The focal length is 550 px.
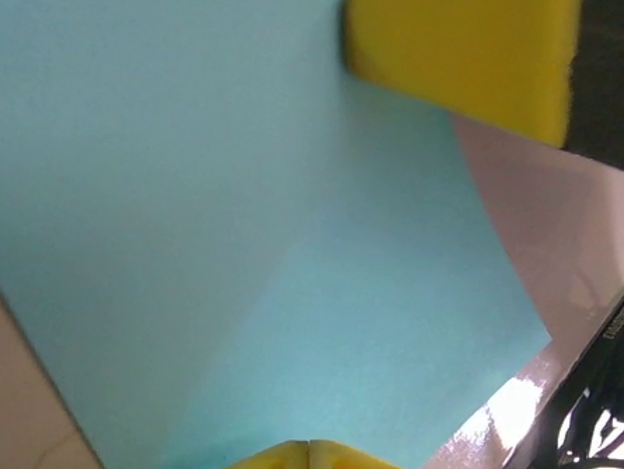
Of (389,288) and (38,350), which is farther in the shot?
(389,288)

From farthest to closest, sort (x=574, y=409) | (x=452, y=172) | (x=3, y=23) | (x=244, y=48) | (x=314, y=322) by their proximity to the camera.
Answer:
(x=574, y=409)
(x=452, y=172)
(x=314, y=322)
(x=244, y=48)
(x=3, y=23)

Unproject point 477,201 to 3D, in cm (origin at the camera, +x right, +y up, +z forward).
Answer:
(4.7, 0.9, 15.8)

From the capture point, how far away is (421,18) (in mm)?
89

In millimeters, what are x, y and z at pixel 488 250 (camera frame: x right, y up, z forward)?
(55, -5, 173)

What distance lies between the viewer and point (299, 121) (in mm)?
99

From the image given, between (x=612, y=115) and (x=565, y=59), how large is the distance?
11 millimetres

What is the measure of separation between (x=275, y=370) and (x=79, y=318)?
45 millimetres

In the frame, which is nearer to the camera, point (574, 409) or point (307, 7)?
point (307, 7)

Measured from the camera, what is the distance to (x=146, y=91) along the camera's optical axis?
76 mm

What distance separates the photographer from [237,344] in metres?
0.100

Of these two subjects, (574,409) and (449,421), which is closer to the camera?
(449,421)

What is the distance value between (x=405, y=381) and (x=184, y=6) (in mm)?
114

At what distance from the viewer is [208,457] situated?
10.1 centimetres

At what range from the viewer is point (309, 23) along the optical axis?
9.5 cm

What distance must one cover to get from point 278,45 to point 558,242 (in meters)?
0.170

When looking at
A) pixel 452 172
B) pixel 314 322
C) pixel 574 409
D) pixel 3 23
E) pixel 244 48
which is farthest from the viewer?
pixel 574 409

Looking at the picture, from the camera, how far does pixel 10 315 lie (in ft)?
0.225

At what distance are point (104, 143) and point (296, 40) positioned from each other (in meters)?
0.038

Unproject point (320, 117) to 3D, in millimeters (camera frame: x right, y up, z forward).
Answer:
(1, 21, 102)

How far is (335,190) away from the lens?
0.111 metres

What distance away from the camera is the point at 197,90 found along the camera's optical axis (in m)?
0.082
